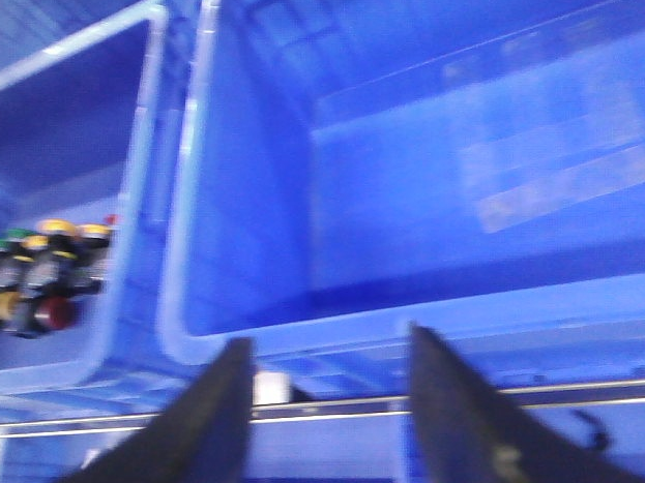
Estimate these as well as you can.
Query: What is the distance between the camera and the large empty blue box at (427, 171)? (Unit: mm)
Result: 433 mm
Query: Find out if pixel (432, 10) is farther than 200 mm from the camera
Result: yep
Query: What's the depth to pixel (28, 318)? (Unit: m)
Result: 0.516 m
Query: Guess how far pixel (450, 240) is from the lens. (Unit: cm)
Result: 39.8 cm
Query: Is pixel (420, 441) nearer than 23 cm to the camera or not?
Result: yep
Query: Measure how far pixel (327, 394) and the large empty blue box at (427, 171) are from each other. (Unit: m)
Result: 0.203 m
